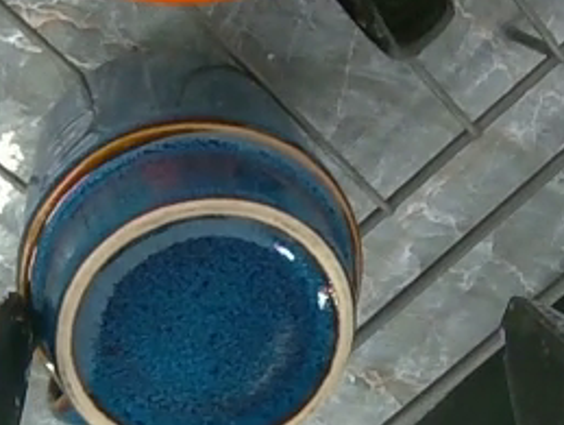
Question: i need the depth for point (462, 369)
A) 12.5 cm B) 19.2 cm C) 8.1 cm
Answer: B

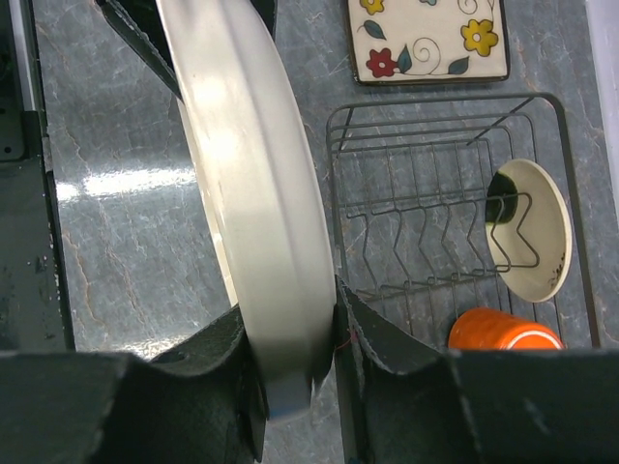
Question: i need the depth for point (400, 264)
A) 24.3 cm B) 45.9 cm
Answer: B

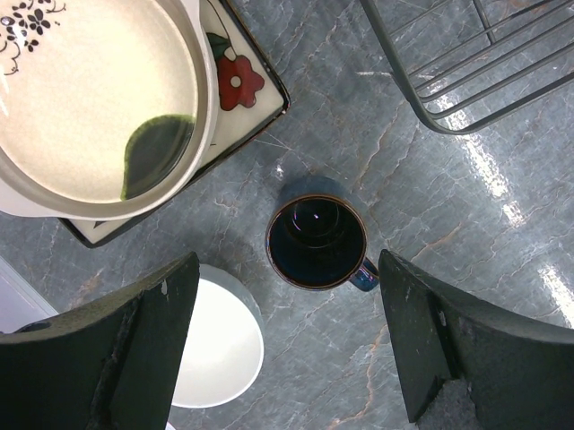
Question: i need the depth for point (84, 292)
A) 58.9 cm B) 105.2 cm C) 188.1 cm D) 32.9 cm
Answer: D

